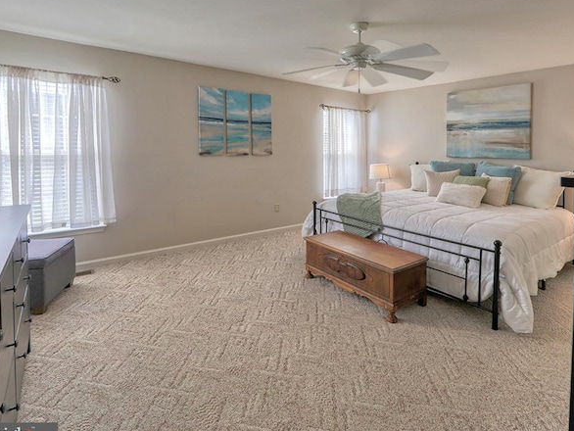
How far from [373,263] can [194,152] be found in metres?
2.92

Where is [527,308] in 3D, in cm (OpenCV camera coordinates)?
(169, 65, 243)

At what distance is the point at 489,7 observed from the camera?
264 cm

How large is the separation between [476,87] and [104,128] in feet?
16.2

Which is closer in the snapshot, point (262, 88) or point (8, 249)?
point (8, 249)

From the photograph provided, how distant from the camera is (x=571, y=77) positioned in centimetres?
413

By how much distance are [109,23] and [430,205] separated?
11.7 ft

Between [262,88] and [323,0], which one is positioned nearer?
[323,0]

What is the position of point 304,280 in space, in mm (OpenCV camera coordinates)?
(177, 665, 3579)

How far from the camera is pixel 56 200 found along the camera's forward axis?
3719 millimetres

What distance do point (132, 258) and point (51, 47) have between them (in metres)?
2.38

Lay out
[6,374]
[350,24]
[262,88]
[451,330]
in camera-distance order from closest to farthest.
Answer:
[6,374] < [451,330] < [350,24] < [262,88]

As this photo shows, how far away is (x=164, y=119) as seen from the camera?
4.35 meters

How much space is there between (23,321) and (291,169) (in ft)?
13.7

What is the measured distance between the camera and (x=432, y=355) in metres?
2.26

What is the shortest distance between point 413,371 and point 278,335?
36.9 inches

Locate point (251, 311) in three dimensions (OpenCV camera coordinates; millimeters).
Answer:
(-296, 796, 2932)

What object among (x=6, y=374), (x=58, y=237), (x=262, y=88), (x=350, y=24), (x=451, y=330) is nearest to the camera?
(x=6, y=374)

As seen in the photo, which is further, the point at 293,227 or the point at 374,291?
the point at 293,227

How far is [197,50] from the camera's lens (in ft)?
12.8

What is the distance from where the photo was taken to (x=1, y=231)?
168 cm

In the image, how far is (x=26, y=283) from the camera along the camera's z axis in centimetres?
218

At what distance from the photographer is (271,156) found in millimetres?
5370
